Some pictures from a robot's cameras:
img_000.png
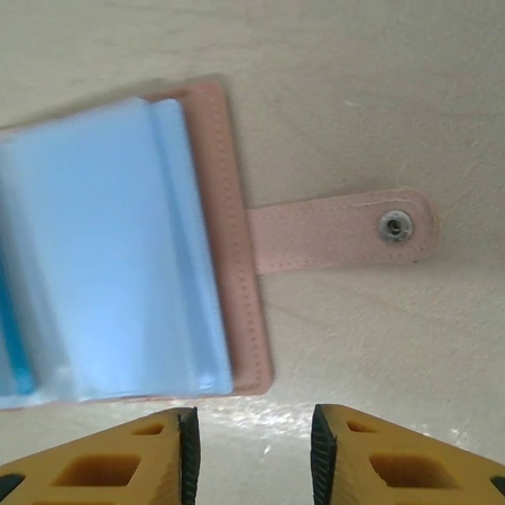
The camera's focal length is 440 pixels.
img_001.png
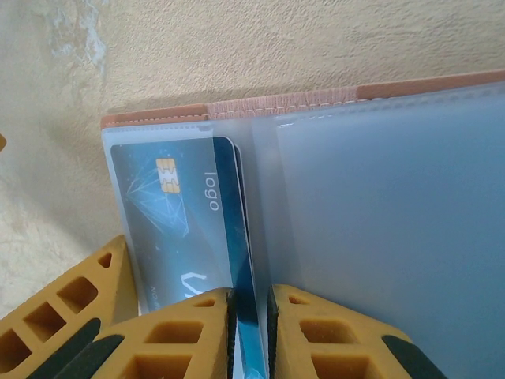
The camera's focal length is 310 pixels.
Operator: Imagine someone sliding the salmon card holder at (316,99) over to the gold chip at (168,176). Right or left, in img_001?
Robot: left
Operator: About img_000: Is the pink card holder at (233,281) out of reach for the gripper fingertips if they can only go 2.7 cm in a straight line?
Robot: yes
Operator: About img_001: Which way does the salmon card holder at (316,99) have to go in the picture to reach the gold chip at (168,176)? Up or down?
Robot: down
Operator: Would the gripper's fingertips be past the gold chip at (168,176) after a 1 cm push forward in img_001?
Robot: no
